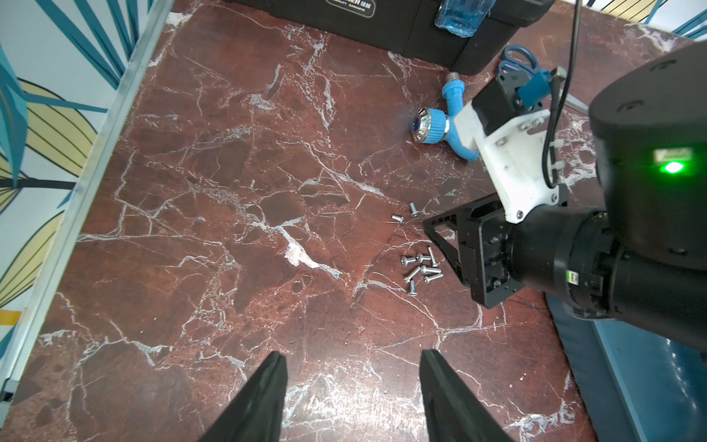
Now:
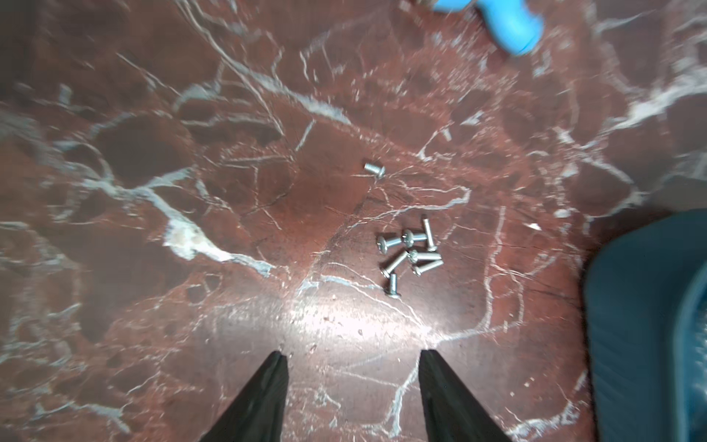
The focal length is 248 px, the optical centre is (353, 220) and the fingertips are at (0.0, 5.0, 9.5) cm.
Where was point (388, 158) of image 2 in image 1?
[405, 213]
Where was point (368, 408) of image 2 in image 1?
[401, 383]
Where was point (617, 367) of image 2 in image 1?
[584, 370]
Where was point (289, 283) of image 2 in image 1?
[350, 283]
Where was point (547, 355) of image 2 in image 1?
[532, 354]
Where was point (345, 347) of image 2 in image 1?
[383, 332]
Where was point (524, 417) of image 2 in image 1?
[526, 411]
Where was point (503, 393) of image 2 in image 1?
[504, 384]
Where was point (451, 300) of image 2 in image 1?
[452, 303]
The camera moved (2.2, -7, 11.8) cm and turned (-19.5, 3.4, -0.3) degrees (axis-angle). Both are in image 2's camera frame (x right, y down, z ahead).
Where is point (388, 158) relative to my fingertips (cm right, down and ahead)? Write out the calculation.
Match in image 1: (405, 213)
Lens distortion: small, but non-square pixels can throw off triangulation
Estimated depth ≈ 16.8 cm
Right of the camera ≈ 2.4 cm
Down from the camera ≈ -3.9 cm
Offset = (right, down, depth) − fingertips = (2.4, -3.9, 16.8) − (0.0, 5.0, 9.5) = (2.4, -8.9, 7.3) cm
Would closing now pinch that exact spot? no
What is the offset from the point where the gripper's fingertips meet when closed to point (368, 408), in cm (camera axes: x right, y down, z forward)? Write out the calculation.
Match in image 1: (401, 383)
Lens distortion: small
Corrected for the turn = (401, 383) rotated by (19.5, -3.4, 0.3) degrees = (380, 280)
Disparity in y = 280 − 408 = -128 px
Pixels from centre = 280 − 220 = 60 px
Depth = (focal length × move down − pixels from centre × move ahead) ÷ disparity = (248 × (-7) − 60 × 11.8) ÷ (-128) = (-1736 − 708) ÷ (-128) = -2444 ÷ (-128) = 19.1 cm
Right of the camera ≈ 1.2 cm
Down from the camera ≈ 13.6 cm
Offset = (right, down, depth) − fingertips = (1.2, 13.6, 19.1) − (0.0, 5.0, 9.5) = (1.2, 8.6, 9.6) cm
Would closing now pinch that exact spot? no
